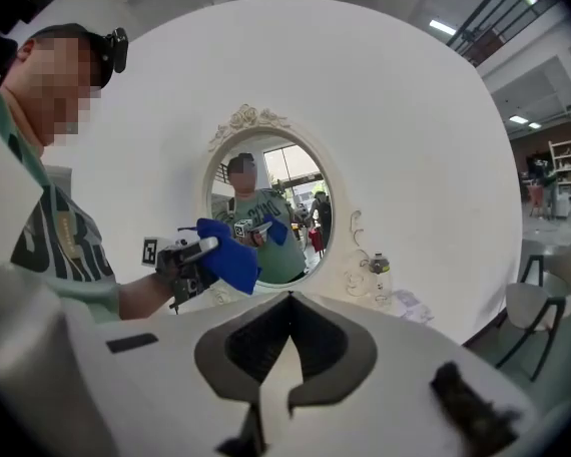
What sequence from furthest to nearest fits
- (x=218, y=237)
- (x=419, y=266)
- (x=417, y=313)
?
(x=419, y=266), (x=417, y=313), (x=218, y=237)

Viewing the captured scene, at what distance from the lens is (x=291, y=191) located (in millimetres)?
505

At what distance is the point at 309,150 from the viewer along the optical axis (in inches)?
17.44

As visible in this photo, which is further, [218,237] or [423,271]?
[423,271]

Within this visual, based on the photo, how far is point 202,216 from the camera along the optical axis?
0.516 metres

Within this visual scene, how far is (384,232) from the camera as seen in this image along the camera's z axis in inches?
17.65

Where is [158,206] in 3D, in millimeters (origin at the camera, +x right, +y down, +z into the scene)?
(-525, -82, 521)

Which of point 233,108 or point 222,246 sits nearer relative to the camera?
point 222,246

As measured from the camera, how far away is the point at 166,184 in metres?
0.502

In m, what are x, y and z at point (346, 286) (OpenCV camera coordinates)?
(0.207, 0.201, 0.487)

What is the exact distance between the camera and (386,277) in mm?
411

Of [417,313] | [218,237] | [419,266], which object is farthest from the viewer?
[419,266]

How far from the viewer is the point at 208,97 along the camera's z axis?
42.9 cm

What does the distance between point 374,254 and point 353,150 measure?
0.345 metres

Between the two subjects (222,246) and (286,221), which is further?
(286,221)

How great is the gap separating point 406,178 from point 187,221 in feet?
2.620

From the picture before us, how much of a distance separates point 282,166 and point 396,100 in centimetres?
51.1

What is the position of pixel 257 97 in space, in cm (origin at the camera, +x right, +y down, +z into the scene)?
(-9.9, -45.0, 41.7)

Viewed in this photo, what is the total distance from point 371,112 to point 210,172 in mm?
605

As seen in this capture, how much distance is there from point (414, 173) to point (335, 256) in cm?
40.5

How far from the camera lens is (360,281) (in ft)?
1.547

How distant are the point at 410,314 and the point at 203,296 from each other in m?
0.754

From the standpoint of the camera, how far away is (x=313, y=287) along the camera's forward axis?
0.502 m
